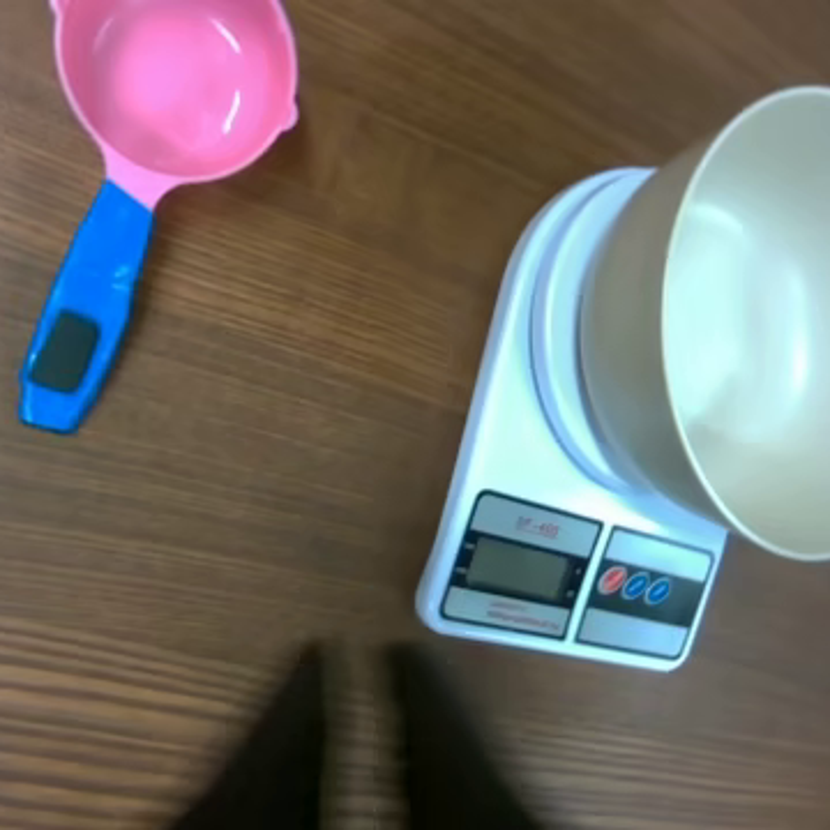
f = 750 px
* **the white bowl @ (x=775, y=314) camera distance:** 333 mm
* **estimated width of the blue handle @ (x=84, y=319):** 25 mm
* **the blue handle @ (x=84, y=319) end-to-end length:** 80 mm
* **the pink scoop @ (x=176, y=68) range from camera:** 261 mm
